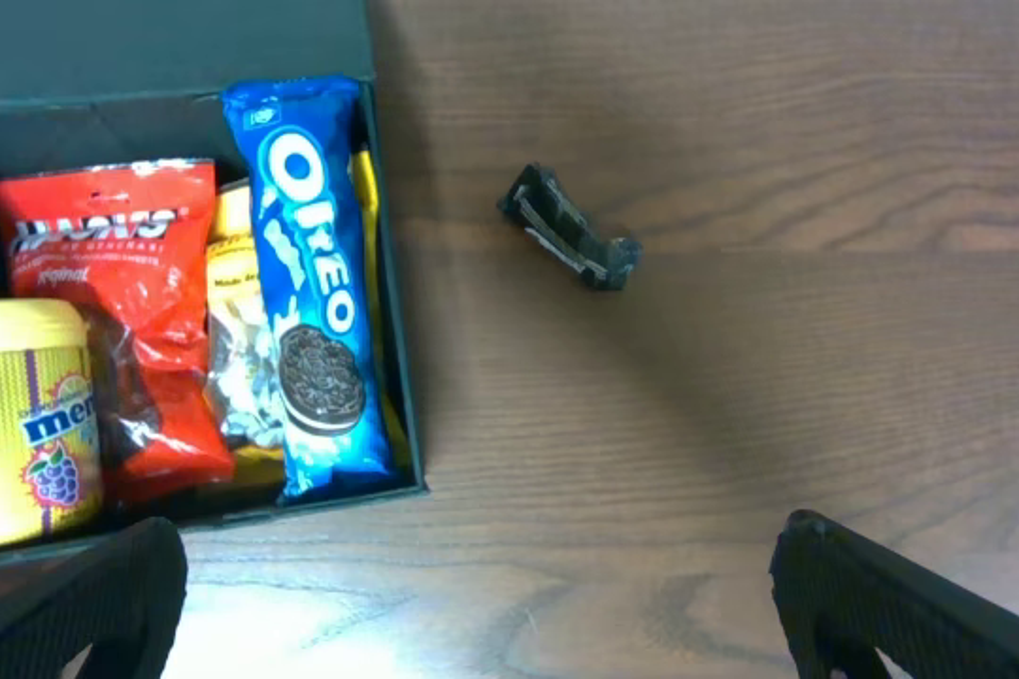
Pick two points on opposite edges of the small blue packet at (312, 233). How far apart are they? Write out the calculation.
Real span ~ 16.8 cm
Endpoints: (288, 81), (352, 479)
Span in pixels = sqrt((352 - 288)**2 + (479 - 81)**2) = 403 px
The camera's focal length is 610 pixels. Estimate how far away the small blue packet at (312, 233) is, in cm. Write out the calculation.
Distance from the camera = focal length * real span / span in pixels = 610 * 16.8 / 403 = 25.4 cm
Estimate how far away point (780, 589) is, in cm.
9.3
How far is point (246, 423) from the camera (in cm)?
27.9
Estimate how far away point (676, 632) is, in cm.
32.1
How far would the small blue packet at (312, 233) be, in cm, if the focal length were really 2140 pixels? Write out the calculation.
Distance from the camera = focal length * real span / span in pixels = 2140 * 16.8 / 403 = 89.2 cm
